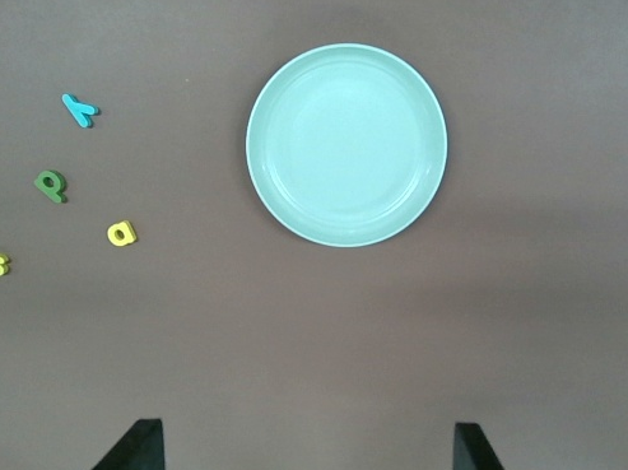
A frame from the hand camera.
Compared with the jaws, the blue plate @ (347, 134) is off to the right.
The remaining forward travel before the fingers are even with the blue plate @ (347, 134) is 36 cm.
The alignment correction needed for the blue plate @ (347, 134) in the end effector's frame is 2 cm right and 14 cm up.
